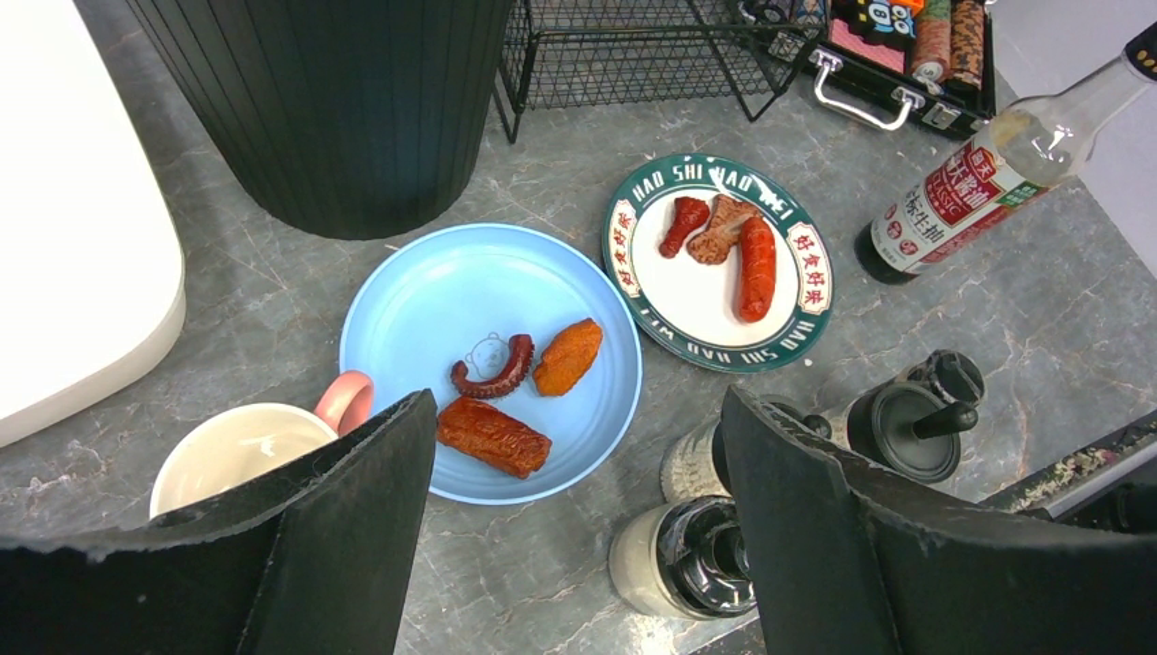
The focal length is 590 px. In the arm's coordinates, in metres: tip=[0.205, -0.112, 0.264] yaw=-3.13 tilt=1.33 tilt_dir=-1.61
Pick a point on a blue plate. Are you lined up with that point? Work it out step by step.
Blue plate: pixel (487, 283)
Spot straight below the gripper: (497, 527)
Gap right in the picture ≈ -0.019 m
Gap up in the picture ≈ 0.169 m
Picture right, in the arm's axes = (cos(yaw), sin(yaw)) = (cos(-3.13), sin(-3.13)) = (-1.000, -0.012)
Picture up, in the arm's axes = (-sin(yaw), cos(yaw)) = (0.012, -1.000)
Move = gap right · picture right + gap up · picture up = -0.019 · (-1.000, -0.012) + 0.169 · (0.012, -1.000) = (0.021, -0.169) m
Target = tip + move = (0.205, -0.112) + (0.021, -0.169) = (0.226, -0.281) m
Length of the move = √(0.021² + (-0.169)²) = 0.170 m
Lined up (within 0.02 m)? 0.170 ≥ 0.02, so no
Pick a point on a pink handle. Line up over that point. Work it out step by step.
Pink handle: pixel (347, 399)
Spot straight below the gripper: (497, 527)
Gap right in the picture ≈ -0.086 m
Gap up in the picture ≈ 0.049 m
Picture right, in the arm's axes = (cos(yaw), sin(yaw)) = (cos(-3.13), sin(-3.13)) = (-1.000, -0.012)
Picture up, in the arm's axes = (-sin(yaw), cos(yaw)) = (0.012, -1.000)
Move = gap right · picture right + gap up · picture up = -0.086 · (-1.000, -0.012) + 0.049 · (0.012, -1.000) = (0.087, -0.048) m
Target = tip + move = (0.205, -0.112) + (0.087, -0.048) = (0.292, -0.160) m
Length of the move = √(0.087² + (-0.048)²) = 0.099 m
Lined up to begin with (within 0.02 m)? 0.099 ≥ 0.02, so no
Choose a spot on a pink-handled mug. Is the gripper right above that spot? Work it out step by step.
Pink-handled mug: pixel (258, 435)
Spot straight below the gripper: (497, 527)
Gap right in the picture ≈ -0.125 m
Gap up in the picture ≈ 0.028 m
Picture right, in the arm's axes = (cos(yaw), sin(yaw)) = (cos(-3.13), sin(-3.13)) = (-1.000, -0.012)
Picture up, in the arm's axes = (-sin(yaw), cos(yaw)) = (0.012, -1.000)
Move = gap right · picture right + gap up · picture up = -0.125 · (-1.000, -0.012) + 0.028 · (0.012, -1.000) = (0.125, -0.026) m
Target = tip + move = (0.205, -0.112) + (0.125, -0.026) = (0.330, -0.138) m
Length of the move = √(0.125² + (-0.026)²) = 0.128 m
Lined up (within 0.02 m)? 0.128 ≥ 0.02, so no
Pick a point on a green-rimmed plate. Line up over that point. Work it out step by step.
Green-rimmed plate: pixel (677, 292)
Spot straight below the gripper: (497, 527)
Gap right in the picture ≈ 0.130 m
Gap up in the picture ≈ 0.181 m
Picture right, in the arm's axes = (cos(yaw), sin(yaw)) = (cos(-3.13), sin(-3.13)) = (-1.000, -0.012)
Picture up, in the arm's axes = (-sin(yaw), cos(yaw)) = (0.012, -1.000)
Move = gap right · picture right + gap up · picture up = 0.130 · (-1.000, -0.012) + 0.181 · (0.012, -1.000) = (-0.128, -0.183) m
Target = tip + move = (0.205, -0.112) + (-0.128, -0.183) = (0.077, -0.295) m
Length of the move = √((-0.128)² + (-0.183)²) = 0.223 m
Lined up to begin with (within 0.02 m)? 0.223 ≥ 0.02, so no
